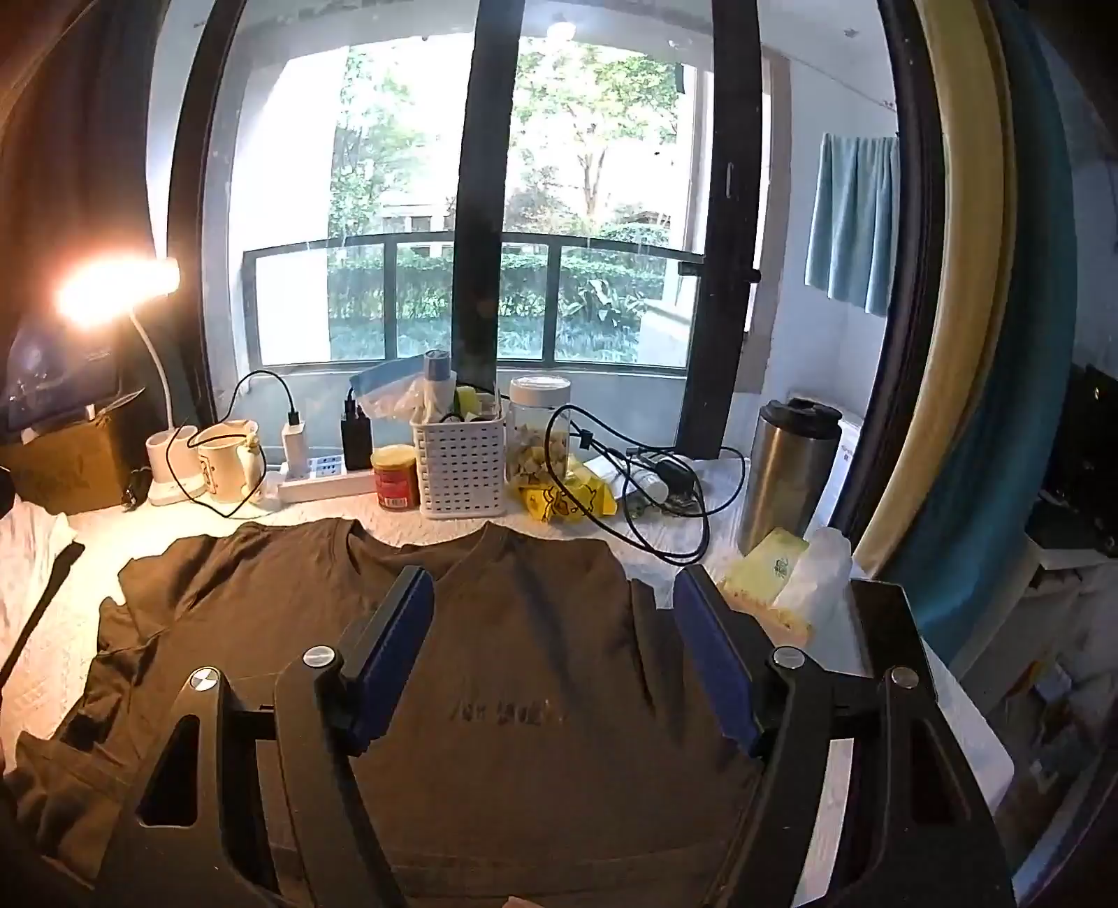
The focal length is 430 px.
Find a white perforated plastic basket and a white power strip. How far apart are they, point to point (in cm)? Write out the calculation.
White perforated plastic basket: at (460, 458), depth ≈ 44.1 cm
White power strip: at (328, 477), depth ≈ 48.0 cm
Difference in the image plane ≈ 18.2 cm
Depth difference = 48.0 - 44.1 = 3.9 cm
Straight-line distance = sqrt(difference in the image plane^2 + depth difference^2) = sqrt(18.2^2 + 3.9^2) = 18.6 cm
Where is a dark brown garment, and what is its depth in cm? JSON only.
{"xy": [553, 758], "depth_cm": 21.7}
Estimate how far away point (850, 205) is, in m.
1.100
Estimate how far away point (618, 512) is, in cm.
48.4
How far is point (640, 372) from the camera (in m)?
0.631
